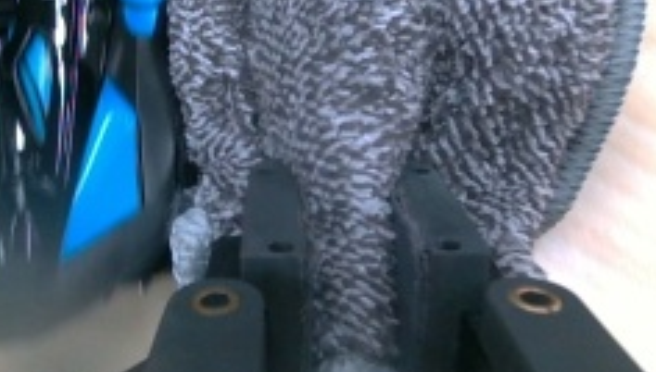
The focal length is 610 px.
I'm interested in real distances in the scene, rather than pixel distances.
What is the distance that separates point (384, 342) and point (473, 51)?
4.3cm

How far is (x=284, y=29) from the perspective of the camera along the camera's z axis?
9.1 cm

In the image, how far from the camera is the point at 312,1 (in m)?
0.088

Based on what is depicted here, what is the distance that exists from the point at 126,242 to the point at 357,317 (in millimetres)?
39

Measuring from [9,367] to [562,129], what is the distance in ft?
0.367

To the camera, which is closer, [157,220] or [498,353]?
[498,353]

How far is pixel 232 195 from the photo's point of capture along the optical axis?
9.1 centimetres

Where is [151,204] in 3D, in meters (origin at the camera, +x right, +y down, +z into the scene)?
(-0.028, 0.003, 0.095)

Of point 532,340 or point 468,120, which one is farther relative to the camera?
point 468,120

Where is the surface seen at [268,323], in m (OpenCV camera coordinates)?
(-0.007, 0.016, 0.071)

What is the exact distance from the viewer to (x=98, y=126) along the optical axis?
4.10 inches

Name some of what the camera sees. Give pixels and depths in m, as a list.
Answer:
- car (1, 87): 0.105 m
- grey fluffy terry cloth (393, 15): 0.085 m

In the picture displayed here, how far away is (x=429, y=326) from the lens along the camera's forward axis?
7.4 cm

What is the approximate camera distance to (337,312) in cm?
8.2

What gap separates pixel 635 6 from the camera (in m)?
0.096

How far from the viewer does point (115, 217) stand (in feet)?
0.317
